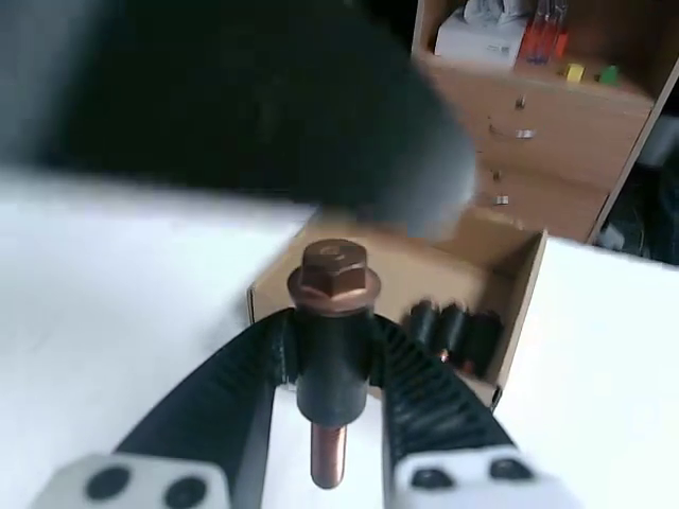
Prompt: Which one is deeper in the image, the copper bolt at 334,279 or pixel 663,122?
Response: Comparing the copper bolt at 334,279 and pixel 663,122, the more distant object is pixel 663,122.

